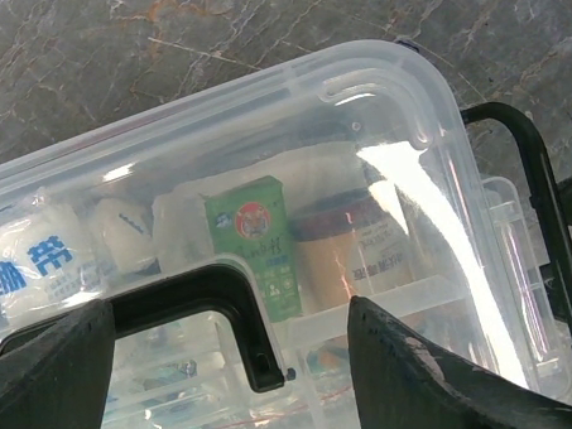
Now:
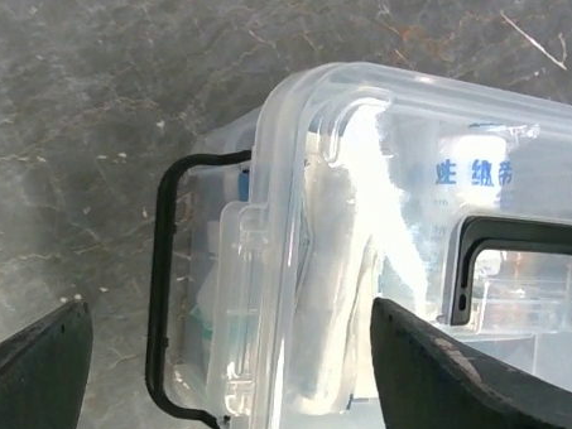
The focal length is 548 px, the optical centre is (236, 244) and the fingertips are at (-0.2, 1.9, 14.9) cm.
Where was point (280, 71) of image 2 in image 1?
[31, 135]
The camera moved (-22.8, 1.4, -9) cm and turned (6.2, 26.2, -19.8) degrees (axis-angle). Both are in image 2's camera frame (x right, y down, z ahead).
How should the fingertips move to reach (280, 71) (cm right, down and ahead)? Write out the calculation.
In image 1: (31, 135)
Lens distortion: small
With the camera's turn undone = (31, 135) rotated by (-6.2, -26.2, 19.8) degrees = (-263, 37)
Parallax in x = -263 - 280 = -543 px
Pixels from centre = -263 - 236 = -499 px
Depth = (focal length * move right - pixels from centre * move ahead) / parallax = (548 * (-22.8) - (-499) * (-9)) / (-543) = (-12494.4 - 4491) / (-543) = -16985.4 / (-543) = 31.3 cm
Right of the camera = (x - centre x) * depth / focal length = (280 - 236) * 31.3 / 548 = 2.5 cm
Down from the camera = (y - centre y) * depth / focal length = (71 - 244) * 31.3 / 548 = -9.9 cm
Offset = (right, down, depth) - fingertips = (2.5, -9.9, 31.3) - (-0.2, 1.9, 14.9) = (2.7, -11.8, 16.4) cm
Between the fingers? no
